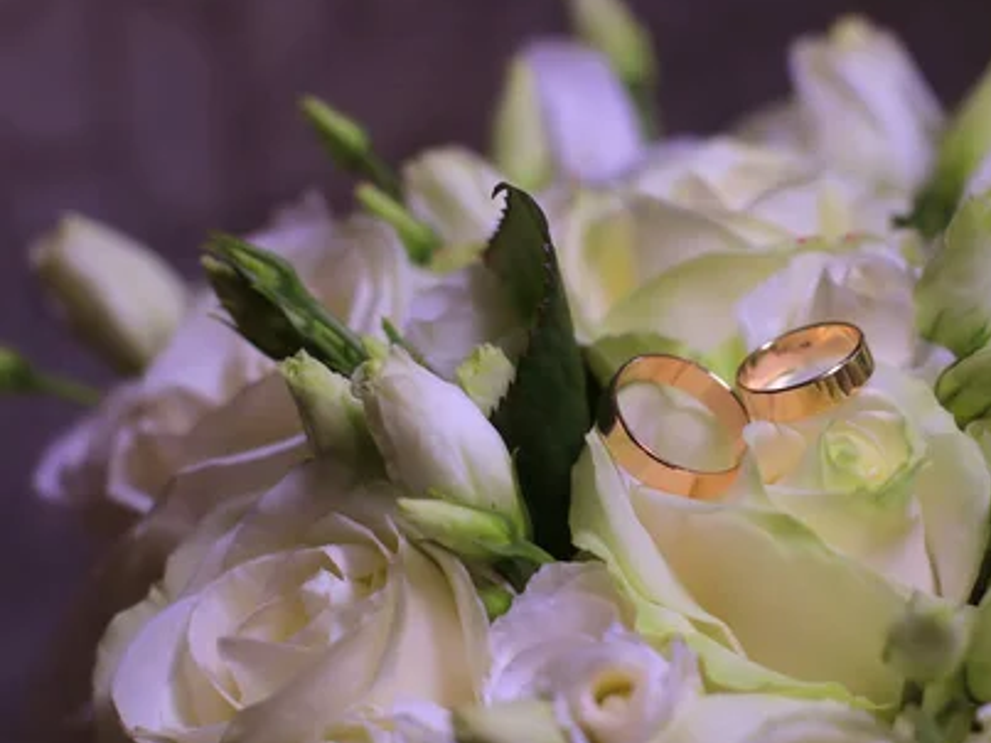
i need the depth for the green leaf at (542, 370)
A: 0.279 m B: 0.441 m
Answer:
A
i need the depth for the white lisianthus bud at (436, 436)
A: 0.262 m B: 0.504 m
Answer:
A
i need the depth for the wedding ring at (645, 453)
A: 0.270 m B: 0.527 m
Answer:
A
i need the depth for the spot at pixel (537, 631)
A: 0.026 m B: 0.256 m C: 0.120 m D: 0.056 m
Answer:
B
i need the depth for the spot at pixel (399, 663)
A: 0.258 m B: 0.536 m C: 1.113 m
Answer:
A
i need the depth for the spot at pixel (815, 257)
A: 0.425 m B: 0.211 m C: 0.300 m
Answer:
C
is the spot at pixel (367, 613) closer than 0.4 m to the camera
A: Yes B: No
Answer:
A
